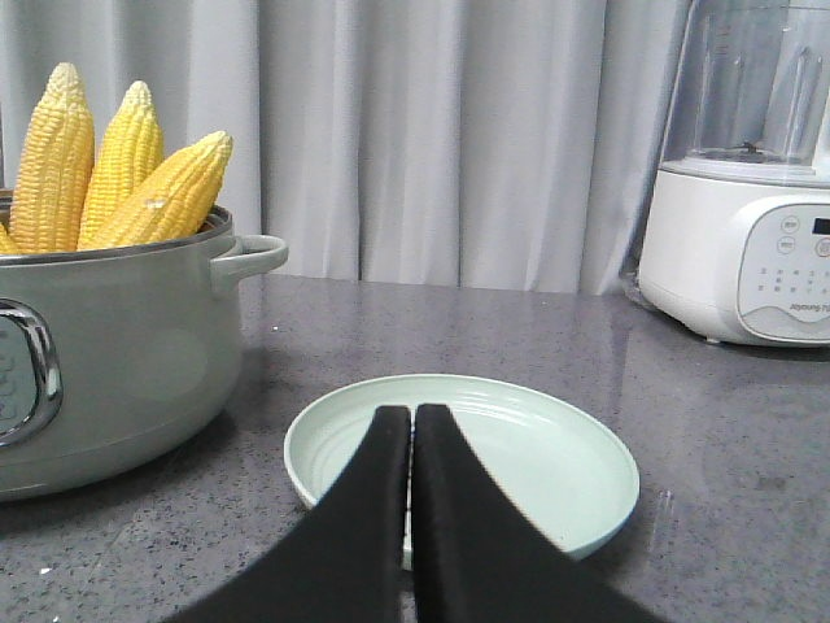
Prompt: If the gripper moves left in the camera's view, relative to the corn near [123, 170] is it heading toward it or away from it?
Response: toward it

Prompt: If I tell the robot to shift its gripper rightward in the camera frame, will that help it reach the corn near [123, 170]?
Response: no

